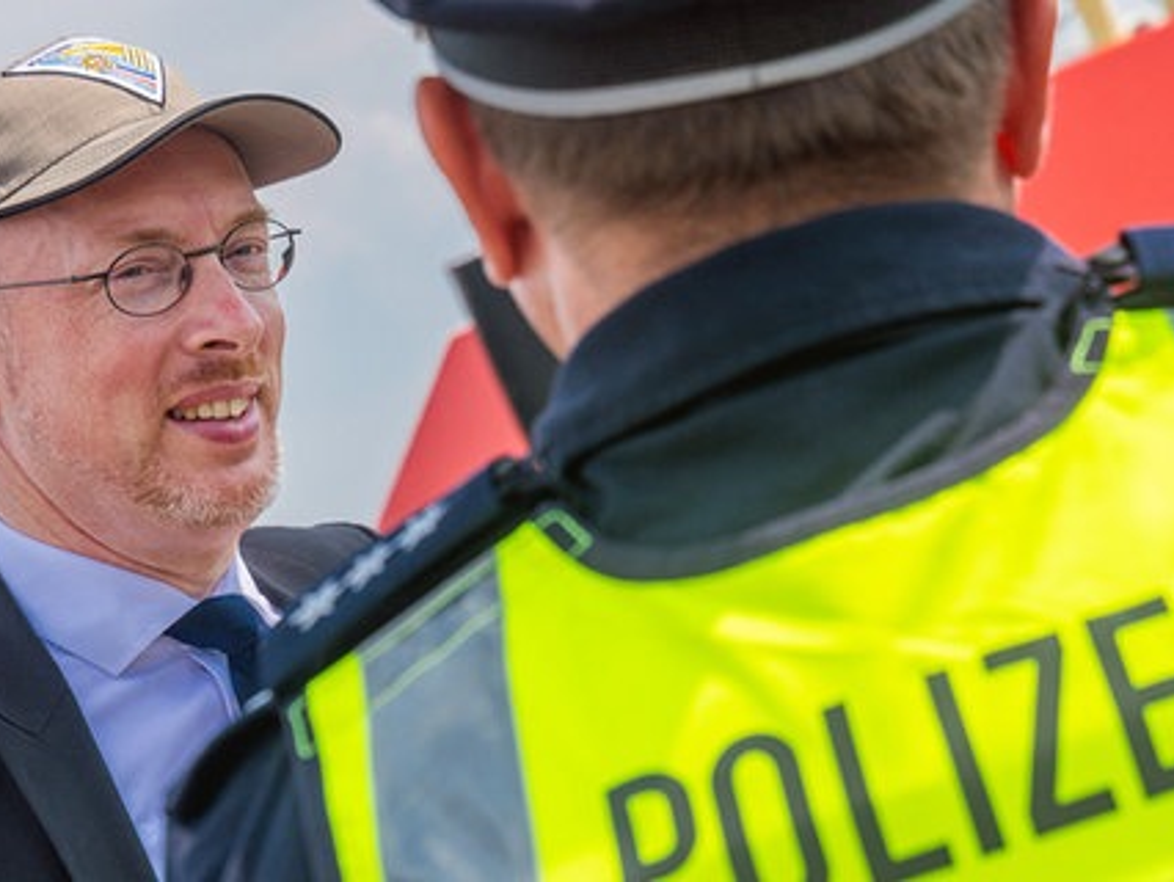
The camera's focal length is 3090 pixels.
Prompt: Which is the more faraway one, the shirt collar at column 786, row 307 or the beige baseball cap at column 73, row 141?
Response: the beige baseball cap

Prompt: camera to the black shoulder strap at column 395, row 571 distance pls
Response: 84.2 centimetres

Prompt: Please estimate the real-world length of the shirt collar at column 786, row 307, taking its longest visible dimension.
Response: 13.6 centimetres

